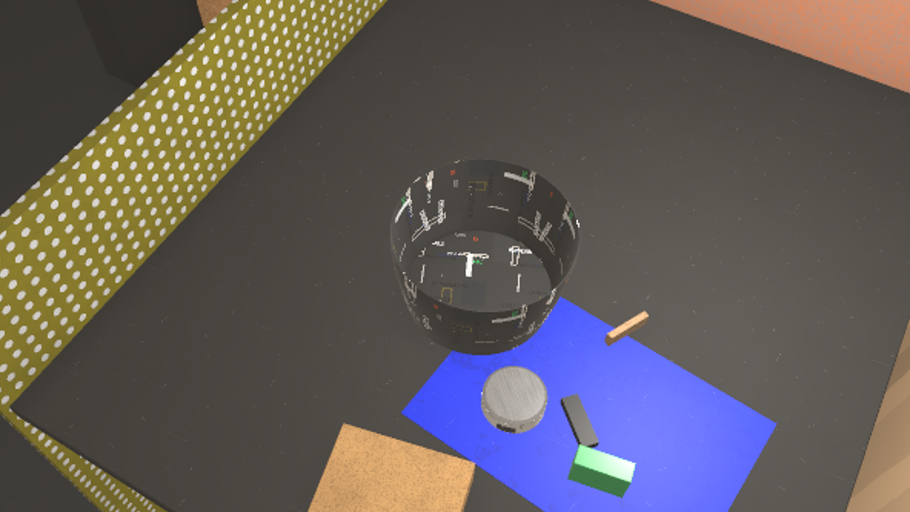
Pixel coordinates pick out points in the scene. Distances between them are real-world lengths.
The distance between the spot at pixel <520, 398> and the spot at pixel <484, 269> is 22.5 cm.
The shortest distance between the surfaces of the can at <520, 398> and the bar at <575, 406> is 2.1 cm.
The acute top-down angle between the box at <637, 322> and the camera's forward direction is 54 deg.
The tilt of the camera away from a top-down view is 35 deg.
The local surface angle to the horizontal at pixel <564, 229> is 84 deg.
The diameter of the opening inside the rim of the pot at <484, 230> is 24.5 cm.
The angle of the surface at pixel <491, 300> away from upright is 90 deg.
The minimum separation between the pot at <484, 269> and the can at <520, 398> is 3.0 cm.
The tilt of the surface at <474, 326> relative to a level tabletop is 84 deg.
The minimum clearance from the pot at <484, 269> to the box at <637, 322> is 8.1 cm.
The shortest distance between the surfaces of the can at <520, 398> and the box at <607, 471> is 6.4 cm.
